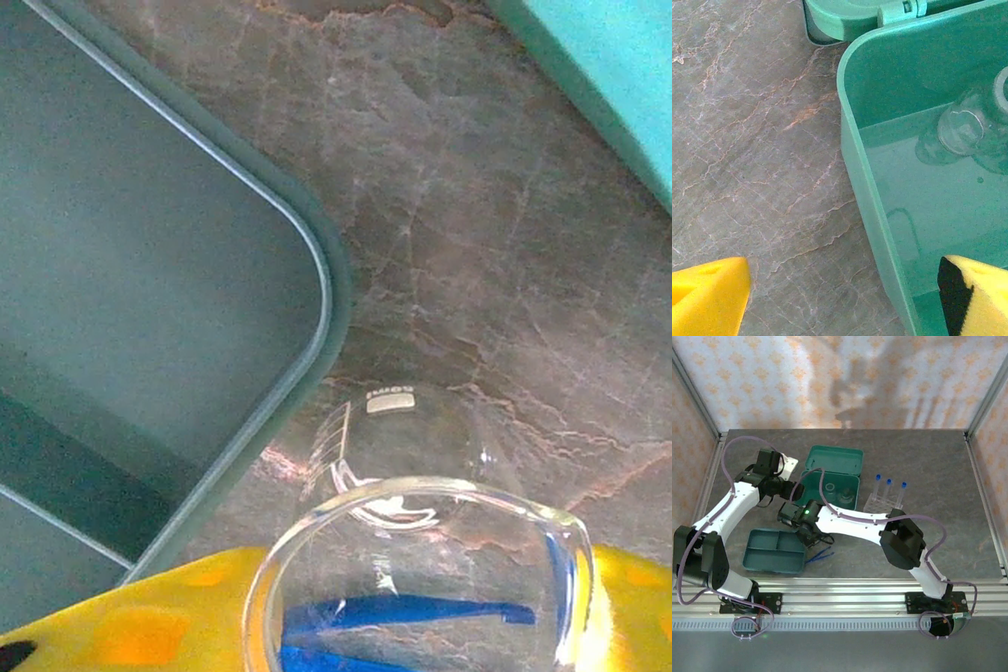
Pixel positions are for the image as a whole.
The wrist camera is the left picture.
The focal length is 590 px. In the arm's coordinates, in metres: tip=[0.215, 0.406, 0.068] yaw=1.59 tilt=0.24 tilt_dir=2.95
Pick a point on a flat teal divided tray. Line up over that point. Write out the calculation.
Flat teal divided tray: at (103, 287)
Where the gripper would land: (417, 458)
Error right in the image ≈ -0.067 m
Error up in the image ≈ 0.042 m
Image right, in the arm's axes = (cos(yaw), sin(yaw)) = (cos(1.59), sin(1.59)) = (-0.019, 1.000)
Image up, in the arm's axes = (-sin(yaw), cos(yaw)) = (-1.000, -0.019)
Move = error right × image right + error up × image up = -0.067 × (-0.019, 1.000) + 0.042 × (-1.000, -0.019) = (-0.041, -0.068) m
New position = tip + move = (0.215, 0.406) + (-0.041, -0.068) = (0.174, 0.338) m
Length of the move = √((-0.041)² + (-0.068)²) = 0.079 m
Lined up before moving (within 0.02 m)? 0.079 ≥ 0.02, so no
